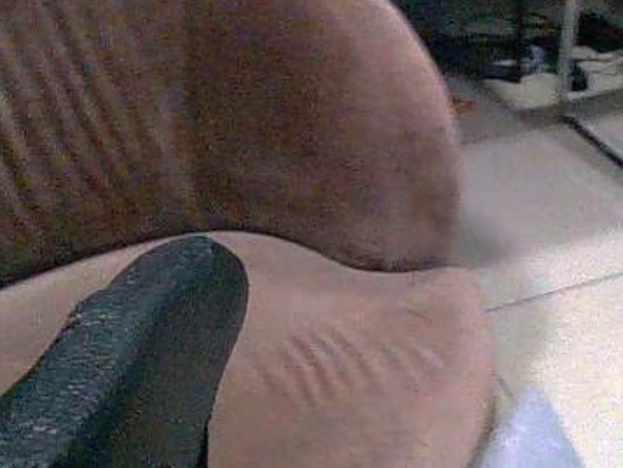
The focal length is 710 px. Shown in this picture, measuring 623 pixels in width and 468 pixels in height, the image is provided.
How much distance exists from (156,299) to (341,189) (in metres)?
0.670

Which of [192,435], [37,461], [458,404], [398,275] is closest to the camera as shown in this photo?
[37,461]

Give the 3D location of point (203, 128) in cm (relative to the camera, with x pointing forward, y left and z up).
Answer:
(81.8, 11.8, 11.8)

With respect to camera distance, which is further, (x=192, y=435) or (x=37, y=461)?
(x=192, y=435)

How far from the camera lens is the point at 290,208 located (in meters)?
0.807

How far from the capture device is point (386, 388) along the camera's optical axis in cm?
63.3

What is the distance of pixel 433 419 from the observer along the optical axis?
24.18 inches

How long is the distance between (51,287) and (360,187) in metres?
0.368

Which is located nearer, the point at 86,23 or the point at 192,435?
the point at 192,435

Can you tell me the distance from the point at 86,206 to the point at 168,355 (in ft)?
2.632

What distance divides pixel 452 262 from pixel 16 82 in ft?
1.649

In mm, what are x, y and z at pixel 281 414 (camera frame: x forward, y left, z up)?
(613, 24, -153)

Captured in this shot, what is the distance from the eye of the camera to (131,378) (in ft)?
0.229

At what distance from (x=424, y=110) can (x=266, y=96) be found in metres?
0.175

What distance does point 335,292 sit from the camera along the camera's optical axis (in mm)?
752

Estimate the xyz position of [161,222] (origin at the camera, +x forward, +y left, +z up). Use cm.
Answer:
(87.6, 17.5, 1.3)

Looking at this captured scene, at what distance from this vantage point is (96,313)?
0.077 m

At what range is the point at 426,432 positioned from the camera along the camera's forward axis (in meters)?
0.605

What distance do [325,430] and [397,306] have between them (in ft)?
0.564

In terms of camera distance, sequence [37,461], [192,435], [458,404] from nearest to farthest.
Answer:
[37,461]
[192,435]
[458,404]

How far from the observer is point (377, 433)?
598 millimetres

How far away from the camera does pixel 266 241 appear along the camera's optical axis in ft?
2.820

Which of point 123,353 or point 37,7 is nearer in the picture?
point 123,353
